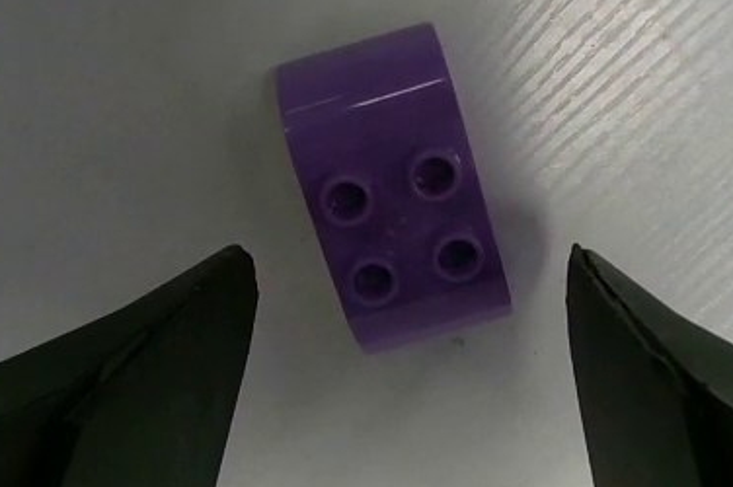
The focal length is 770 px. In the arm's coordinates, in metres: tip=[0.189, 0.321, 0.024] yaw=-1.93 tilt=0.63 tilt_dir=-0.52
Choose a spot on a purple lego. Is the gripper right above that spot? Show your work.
Purple lego: pixel (369, 108)
Where the gripper would land: (409, 264)
Error right in the picture ≈ -0.007 m
Error up in the picture ≈ 0.032 m
Picture right, in the arm's axes = (cos(yaw), sin(yaw)) = (cos(-1.93), sin(-1.93)) = (-0.352, -0.936)
Picture up, in the arm's axes = (-sin(yaw), cos(yaw)) = (0.936, -0.352)
Move = error right × picture right + error up × picture up = -0.007 × (-0.352, -0.936) + 0.032 × (0.936, -0.352) = (0.032, -0.005) m
Target = tip + move = (0.189, 0.321) + (0.032, -0.005) = (0.221, 0.316) m
Distance to move = √(0.032² + (-0.005)²) = 0.032 m
Lined up (within 0.02 m)? 0.032 ≥ 0.02, so no
